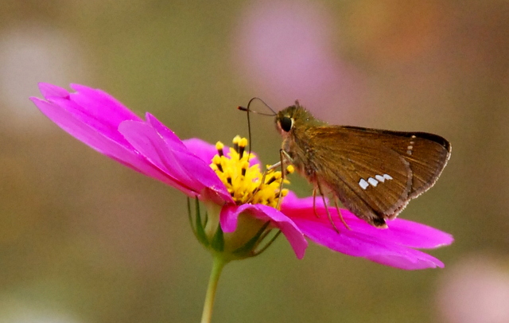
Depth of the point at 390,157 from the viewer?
Roughly 11.5 centimetres
